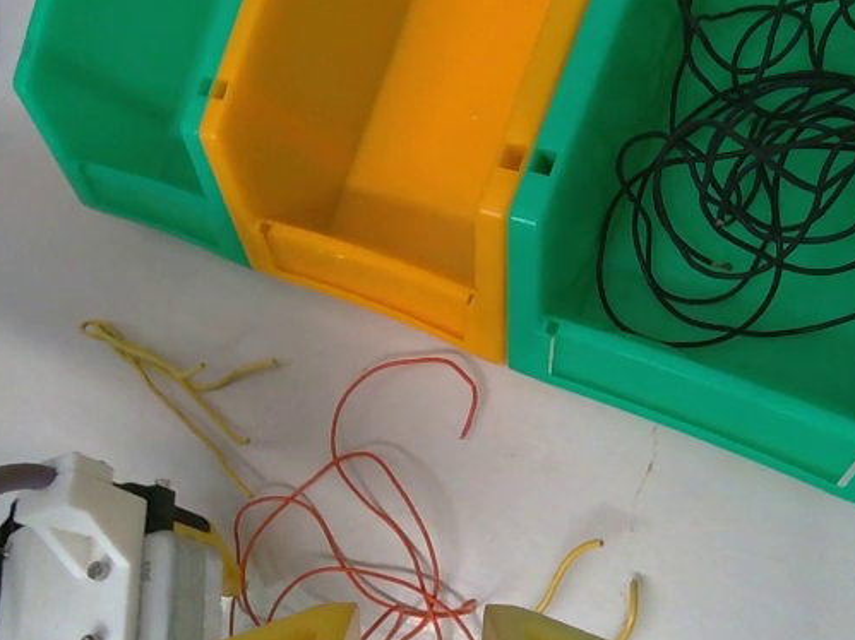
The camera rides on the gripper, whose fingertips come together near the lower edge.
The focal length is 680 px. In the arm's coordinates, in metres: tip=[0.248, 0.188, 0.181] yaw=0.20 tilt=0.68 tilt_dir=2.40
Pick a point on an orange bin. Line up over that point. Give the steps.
Orange bin: pixel (370, 125)
Spot straight below the gripper: (617, 517)
Gap right in the image ~ -0.101 m
Gap up in the image ~ 0.165 m
Image right, in the arm's axes = (cos(yaw), sin(yaw)) = (cos(0.20), sin(0.20)) = (0.980, 0.199)
Image up, in the arm's axes = (-sin(yaw), cos(yaw)) = (-0.199, 0.980)
Move = gap right * image right + gap up * image up = -0.101 * (0.980, 0.199) + 0.165 * (-0.199, 0.980) = (-0.132, 0.142) m
Target = tip + move = (0.248, 0.188) + (-0.132, 0.142) = (0.116, 0.330) m
Distance to move = sqrt((-0.132)**2 + 0.142**2) = 0.194 m
Already lined up (within 0.02 m)? 0.194 >= 0.02, so no
